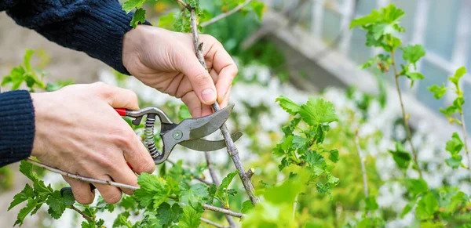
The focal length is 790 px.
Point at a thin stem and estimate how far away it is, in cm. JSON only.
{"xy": [121, 186], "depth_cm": 77.8}
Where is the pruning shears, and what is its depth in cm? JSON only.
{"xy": [177, 132], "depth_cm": 85.2}
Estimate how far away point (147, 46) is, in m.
0.926
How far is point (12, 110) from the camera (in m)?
0.766
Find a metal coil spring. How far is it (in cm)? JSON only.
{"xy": [150, 136], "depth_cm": 84.9}
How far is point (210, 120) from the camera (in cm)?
83.7
